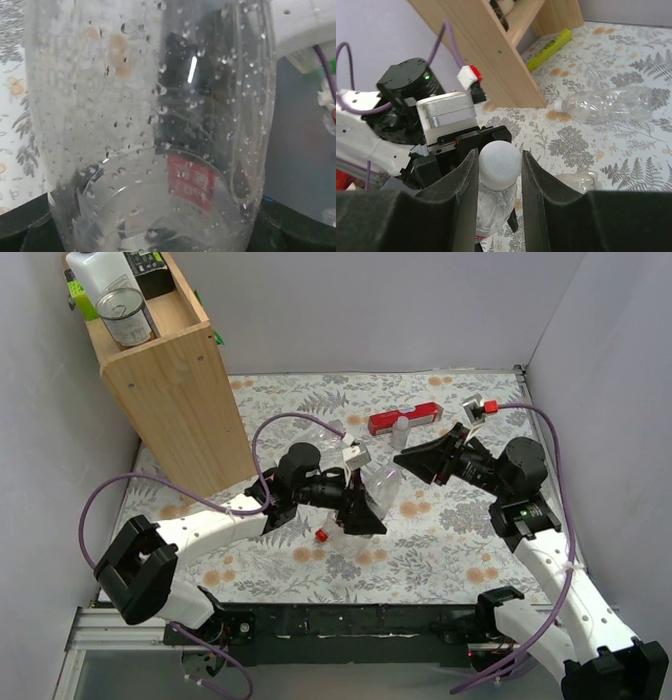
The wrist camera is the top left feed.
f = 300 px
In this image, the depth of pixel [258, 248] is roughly 8.1 cm.
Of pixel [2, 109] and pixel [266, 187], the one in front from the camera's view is pixel [2, 109].
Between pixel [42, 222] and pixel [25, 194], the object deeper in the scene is pixel [25, 194].
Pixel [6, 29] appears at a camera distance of 34.0 cm.
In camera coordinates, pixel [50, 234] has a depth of 8.2 cm.
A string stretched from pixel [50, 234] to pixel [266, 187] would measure 46.5 cm.
